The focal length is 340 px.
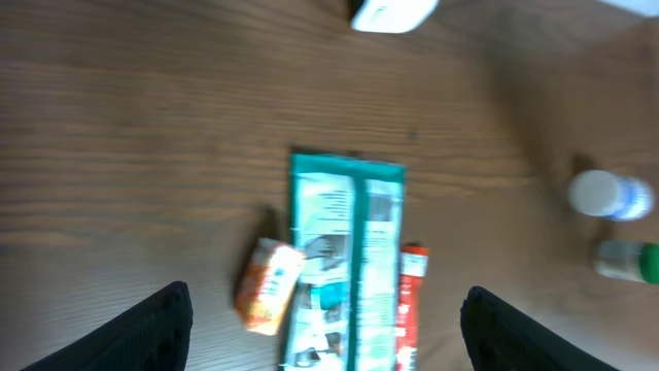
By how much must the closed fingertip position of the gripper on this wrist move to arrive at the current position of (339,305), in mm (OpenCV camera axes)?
(8, 85, 237)

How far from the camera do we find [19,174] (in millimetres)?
245

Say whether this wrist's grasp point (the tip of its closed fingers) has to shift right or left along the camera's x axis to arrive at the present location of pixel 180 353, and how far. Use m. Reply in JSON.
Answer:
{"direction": "left", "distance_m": 0.039}

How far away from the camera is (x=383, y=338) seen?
37.1 centimetres

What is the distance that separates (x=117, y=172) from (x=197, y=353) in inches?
6.71

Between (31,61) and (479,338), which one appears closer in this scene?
(479,338)

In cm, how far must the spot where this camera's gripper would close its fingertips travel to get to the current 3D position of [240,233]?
23.8

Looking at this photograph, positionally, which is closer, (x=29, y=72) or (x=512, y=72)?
(x=29, y=72)

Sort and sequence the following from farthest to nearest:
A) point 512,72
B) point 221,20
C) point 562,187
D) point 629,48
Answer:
1. point 629,48
2. point 562,187
3. point 512,72
4. point 221,20

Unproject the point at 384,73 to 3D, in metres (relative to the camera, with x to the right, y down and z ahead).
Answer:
(0.063, -0.136, 0.405)

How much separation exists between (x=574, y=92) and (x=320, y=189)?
1.800 ft

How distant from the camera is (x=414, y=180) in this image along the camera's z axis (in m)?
0.417

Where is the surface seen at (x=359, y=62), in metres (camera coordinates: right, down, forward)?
(0.032, -0.144, 0.390)

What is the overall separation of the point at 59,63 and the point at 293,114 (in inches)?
7.75

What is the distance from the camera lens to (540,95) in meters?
0.550

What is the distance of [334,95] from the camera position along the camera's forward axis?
371 mm

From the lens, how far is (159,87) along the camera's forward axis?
0.291m

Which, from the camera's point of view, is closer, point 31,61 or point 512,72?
point 31,61

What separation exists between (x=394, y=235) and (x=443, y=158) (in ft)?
0.434

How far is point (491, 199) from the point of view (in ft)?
1.575

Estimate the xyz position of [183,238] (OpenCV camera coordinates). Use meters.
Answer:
(-0.131, 0.046, 0.294)

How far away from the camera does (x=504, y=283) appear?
483 millimetres

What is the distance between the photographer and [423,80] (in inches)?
17.07

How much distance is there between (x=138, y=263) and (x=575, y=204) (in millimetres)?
651

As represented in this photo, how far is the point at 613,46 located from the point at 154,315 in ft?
3.000

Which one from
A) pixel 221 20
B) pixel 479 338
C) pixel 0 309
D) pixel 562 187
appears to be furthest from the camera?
pixel 562 187

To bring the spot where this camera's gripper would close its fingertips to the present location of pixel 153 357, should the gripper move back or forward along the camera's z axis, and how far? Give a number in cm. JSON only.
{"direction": "back", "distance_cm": 1.7}
